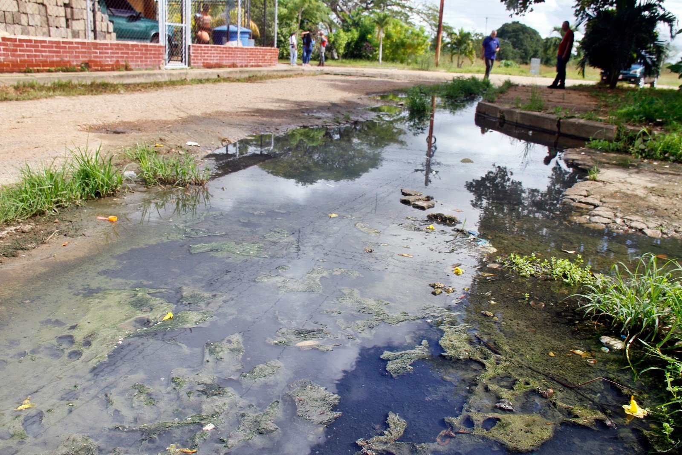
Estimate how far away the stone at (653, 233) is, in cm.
434.8
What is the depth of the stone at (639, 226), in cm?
449.2
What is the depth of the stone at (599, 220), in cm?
459.8
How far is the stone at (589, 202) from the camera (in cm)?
509.8
